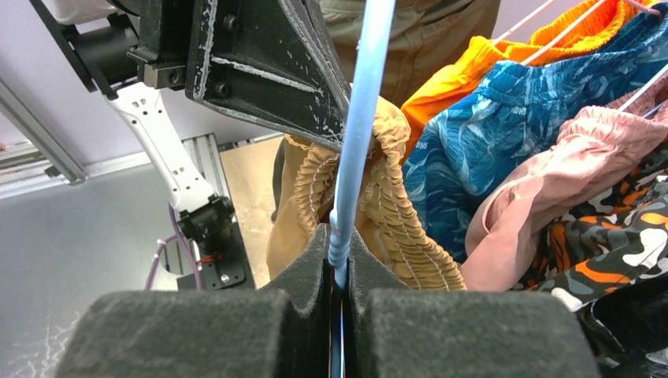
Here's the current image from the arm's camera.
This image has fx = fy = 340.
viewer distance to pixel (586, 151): 29.9 centimeters.
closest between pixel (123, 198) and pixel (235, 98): Pixel (235, 98).
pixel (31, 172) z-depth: 74.7 centimeters.
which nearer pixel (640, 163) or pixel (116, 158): Pixel (640, 163).
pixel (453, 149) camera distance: 38.1 centimeters.
